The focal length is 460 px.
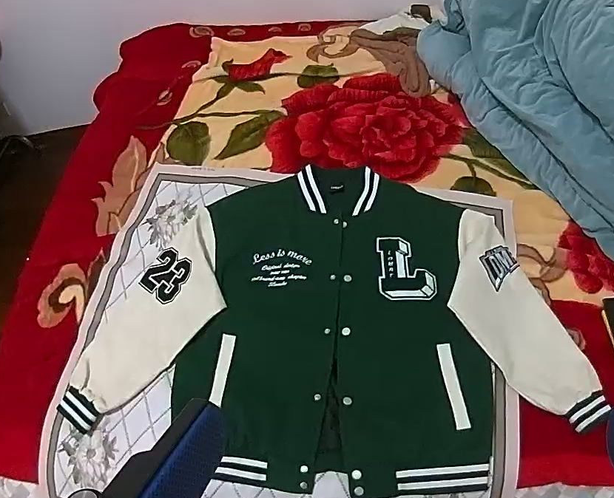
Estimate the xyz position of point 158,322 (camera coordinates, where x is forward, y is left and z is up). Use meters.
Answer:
(0.749, 0.262, -0.122)

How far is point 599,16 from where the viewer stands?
76.2 cm

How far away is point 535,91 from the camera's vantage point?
92.2cm

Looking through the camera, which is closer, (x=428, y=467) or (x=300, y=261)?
(x=428, y=467)

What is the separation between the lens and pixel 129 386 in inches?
27.22

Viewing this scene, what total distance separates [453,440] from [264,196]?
1.779ft

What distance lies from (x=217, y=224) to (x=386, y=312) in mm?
354

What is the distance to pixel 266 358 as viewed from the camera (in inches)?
26.80

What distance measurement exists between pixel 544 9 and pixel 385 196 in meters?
0.643

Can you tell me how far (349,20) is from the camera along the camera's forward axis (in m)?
1.342

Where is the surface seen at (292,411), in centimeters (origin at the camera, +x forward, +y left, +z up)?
(62.3, 2.8, -23.2)

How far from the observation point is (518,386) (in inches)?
24.20

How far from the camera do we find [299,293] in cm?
73.9

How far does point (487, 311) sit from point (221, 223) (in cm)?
49.8

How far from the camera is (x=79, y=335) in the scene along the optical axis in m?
0.782

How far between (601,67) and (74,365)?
1227 mm

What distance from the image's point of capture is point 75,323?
0.823m

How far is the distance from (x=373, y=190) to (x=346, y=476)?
19.68 inches

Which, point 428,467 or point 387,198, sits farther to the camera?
point 387,198

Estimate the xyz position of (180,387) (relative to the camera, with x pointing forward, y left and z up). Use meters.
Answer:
(0.675, 0.209, -0.212)
